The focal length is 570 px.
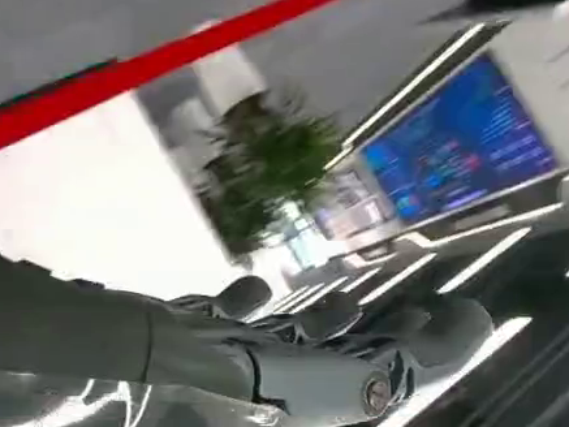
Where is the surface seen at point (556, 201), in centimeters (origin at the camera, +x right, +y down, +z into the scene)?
(321.8, -14.7, 646.8)

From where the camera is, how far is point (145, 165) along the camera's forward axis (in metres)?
2.69

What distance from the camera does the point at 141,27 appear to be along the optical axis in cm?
252.6

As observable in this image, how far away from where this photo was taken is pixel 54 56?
7.763ft

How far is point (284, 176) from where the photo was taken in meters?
2.75

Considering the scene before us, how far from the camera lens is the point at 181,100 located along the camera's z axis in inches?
143.09

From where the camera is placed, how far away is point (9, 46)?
214.3cm

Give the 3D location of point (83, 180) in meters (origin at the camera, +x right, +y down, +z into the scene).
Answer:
(-0.863, -0.146, 2.482)

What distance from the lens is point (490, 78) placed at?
647.7cm

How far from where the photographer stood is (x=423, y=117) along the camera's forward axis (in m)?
7.51

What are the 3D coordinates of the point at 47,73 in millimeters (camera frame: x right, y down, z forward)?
(-1028, -612, 2482)

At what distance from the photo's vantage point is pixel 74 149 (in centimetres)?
249.8
